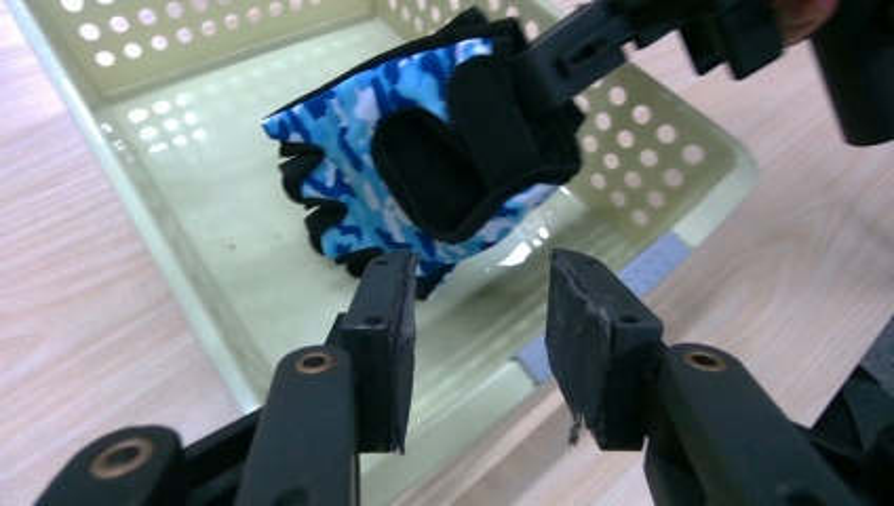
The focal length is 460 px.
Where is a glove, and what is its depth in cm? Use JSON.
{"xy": [420, 167], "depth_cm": 16.7}
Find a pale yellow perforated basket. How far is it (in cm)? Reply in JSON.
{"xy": [171, 70], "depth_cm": 27.7}
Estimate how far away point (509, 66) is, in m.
0.162
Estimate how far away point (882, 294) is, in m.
0.269
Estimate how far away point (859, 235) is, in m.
0.292
